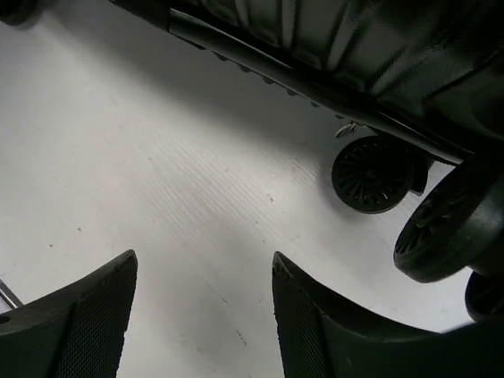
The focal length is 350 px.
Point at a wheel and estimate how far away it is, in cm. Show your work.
Location: (373, 170)
Edges: (346, 147), (399, 200)
Size in pixels = √((399 - 346)² + (200 - 147)²) = 75 px
Actual size ≈ 5.5 cm
Depth = focal length · actual size / size in pixels = 350 · 5.5 / 75 = 25.7 cm
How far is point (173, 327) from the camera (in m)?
0.32
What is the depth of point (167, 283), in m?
0.32
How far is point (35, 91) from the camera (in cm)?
31.6
